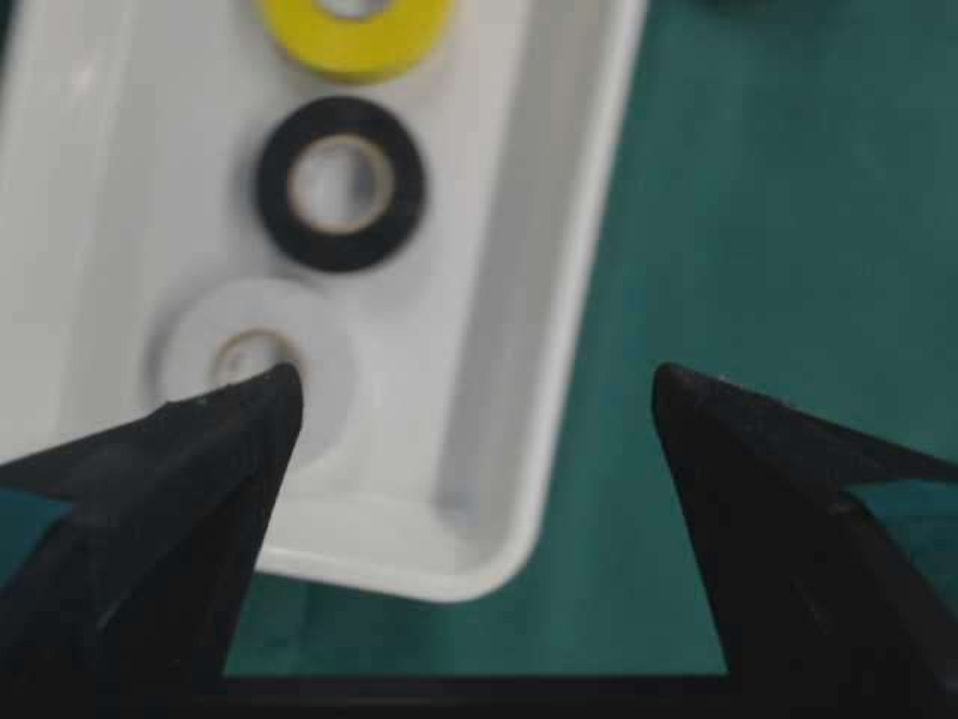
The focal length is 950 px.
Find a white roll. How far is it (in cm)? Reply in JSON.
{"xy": [250, 325], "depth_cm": 38.1}
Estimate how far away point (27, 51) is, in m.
0.347
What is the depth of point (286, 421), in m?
0.156
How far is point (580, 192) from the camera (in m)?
0.336
